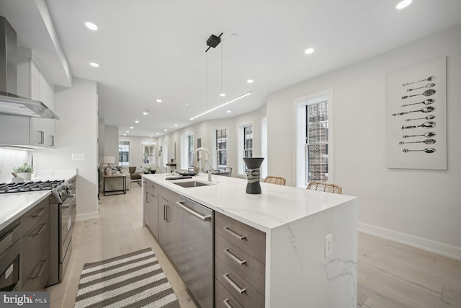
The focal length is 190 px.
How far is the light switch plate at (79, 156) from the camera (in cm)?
356.4
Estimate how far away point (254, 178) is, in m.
1.56
